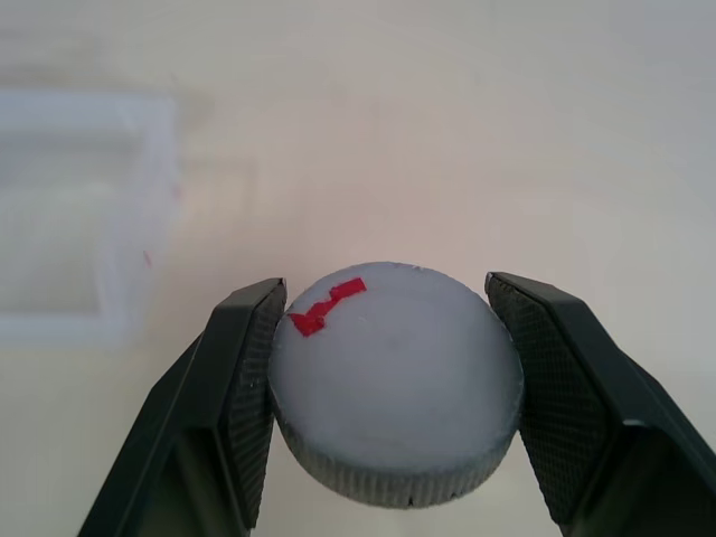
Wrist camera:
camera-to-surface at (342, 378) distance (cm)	7.5
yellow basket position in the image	not in the image
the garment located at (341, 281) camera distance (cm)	not in this picture
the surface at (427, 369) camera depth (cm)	7.7
